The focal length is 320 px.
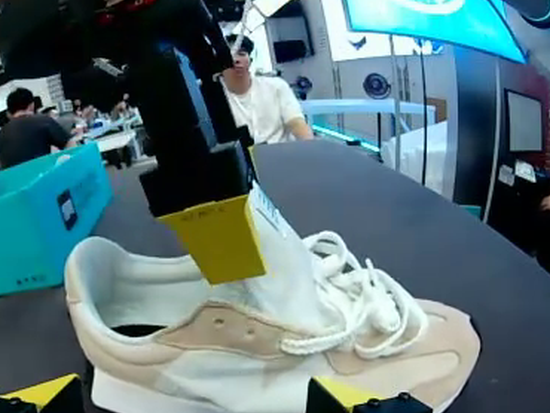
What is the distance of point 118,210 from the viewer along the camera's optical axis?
1.854ft

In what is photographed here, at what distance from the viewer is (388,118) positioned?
3.620 m

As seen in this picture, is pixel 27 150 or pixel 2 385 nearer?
pixel 2 385

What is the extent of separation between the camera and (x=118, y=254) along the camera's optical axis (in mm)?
194

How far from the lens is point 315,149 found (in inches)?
35.81

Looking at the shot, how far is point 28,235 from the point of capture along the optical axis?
0.294 m

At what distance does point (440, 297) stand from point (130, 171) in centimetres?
86.0

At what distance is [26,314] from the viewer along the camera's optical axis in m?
0.270

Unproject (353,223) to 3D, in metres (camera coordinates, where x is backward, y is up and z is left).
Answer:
(-0.454, -0.022, -0.115)

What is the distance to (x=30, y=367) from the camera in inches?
7.76

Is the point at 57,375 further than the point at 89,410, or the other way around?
the point at 57,375

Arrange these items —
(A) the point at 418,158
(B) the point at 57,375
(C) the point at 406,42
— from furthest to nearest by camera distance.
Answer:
(C) the point at 406,42 → (A) the point at 418,158 → (B) the point at 57,375

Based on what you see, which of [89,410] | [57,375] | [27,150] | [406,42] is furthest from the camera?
[406,42]

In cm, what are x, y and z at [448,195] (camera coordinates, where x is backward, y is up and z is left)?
(-188.2, 12.2, -116.9)

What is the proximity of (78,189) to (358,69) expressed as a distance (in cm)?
445.0

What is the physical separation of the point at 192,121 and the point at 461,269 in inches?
14.41

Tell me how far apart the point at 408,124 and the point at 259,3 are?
4618 millimetres

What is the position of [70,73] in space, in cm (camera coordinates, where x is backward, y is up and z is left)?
(-12.4, 7.3, 9.6)

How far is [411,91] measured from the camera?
334.7cm

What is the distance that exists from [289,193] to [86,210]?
36.1 cm

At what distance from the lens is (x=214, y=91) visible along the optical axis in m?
0.169

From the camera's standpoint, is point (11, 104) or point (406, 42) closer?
point (11, 104)

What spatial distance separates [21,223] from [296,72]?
6333 mm
